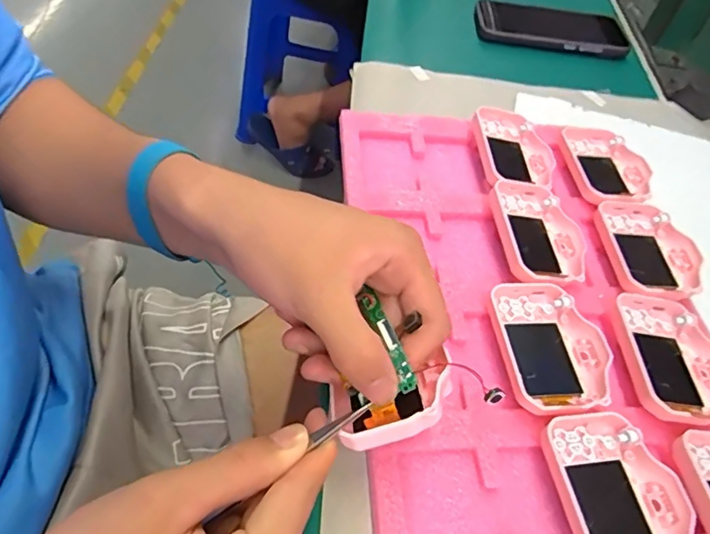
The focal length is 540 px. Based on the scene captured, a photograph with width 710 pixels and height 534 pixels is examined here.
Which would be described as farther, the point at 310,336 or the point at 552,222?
the point at 552,222

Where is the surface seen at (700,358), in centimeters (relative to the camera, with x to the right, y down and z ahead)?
(21.3, 5.6, 33.1)

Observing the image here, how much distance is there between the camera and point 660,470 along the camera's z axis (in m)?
0.275

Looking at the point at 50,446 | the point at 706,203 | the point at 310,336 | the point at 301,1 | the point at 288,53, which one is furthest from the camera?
the point at 288,53

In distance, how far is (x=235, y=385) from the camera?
0.444m

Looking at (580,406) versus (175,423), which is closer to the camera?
(580,406)

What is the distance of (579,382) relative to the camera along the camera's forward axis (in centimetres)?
30.9

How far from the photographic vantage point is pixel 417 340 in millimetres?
260

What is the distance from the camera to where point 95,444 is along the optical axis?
372mm

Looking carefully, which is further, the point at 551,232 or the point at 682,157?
the point at 682,157

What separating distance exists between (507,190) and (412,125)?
0.321 feet

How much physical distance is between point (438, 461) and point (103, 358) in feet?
0.930

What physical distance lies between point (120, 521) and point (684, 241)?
15.16 inches

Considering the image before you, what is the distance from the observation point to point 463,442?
0.929 ft

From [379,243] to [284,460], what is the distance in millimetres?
106

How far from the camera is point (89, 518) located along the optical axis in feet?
0.620

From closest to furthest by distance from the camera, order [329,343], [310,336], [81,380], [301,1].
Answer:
[329,343]
[310,336]
[81,380]
[301,1]

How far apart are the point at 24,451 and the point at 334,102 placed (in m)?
1.091

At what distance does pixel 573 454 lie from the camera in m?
0.281

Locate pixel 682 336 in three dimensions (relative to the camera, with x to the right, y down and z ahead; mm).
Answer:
(207, 44, 341)

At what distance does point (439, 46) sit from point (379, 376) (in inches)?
20.22

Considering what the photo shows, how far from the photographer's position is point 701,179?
496 millimetres

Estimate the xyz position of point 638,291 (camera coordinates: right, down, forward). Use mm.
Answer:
(184, 16, 348)
